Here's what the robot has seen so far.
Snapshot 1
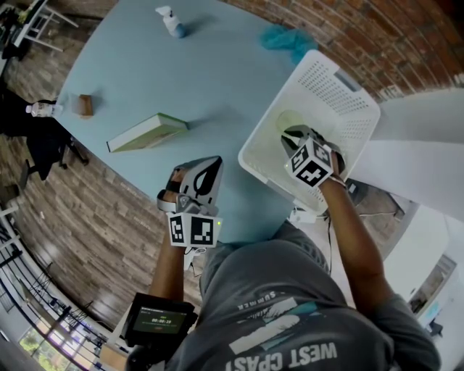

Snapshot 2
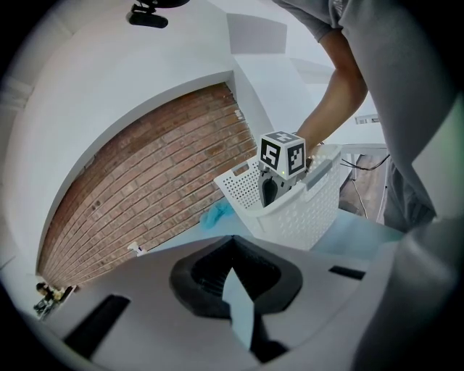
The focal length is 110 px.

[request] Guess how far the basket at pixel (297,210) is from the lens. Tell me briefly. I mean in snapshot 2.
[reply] Somewhere near 15.0 cm.
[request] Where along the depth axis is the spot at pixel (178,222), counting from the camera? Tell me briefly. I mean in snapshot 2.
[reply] Somewhere near 57.4 cm.
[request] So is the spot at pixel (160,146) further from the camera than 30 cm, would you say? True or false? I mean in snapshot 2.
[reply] True.
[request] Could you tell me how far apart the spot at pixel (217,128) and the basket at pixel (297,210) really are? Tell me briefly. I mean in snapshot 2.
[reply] It's about 56.9 cm.
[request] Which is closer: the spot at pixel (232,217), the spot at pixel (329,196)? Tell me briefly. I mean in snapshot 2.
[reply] The spot at pixel (329,196), I think.
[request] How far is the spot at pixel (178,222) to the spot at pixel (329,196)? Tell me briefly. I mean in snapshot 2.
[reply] The distance is about 67.8 cm.
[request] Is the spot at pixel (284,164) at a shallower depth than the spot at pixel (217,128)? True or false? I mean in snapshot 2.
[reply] True.
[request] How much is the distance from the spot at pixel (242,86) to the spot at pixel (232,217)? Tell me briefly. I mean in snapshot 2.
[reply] The distance is about 66.6 cm.
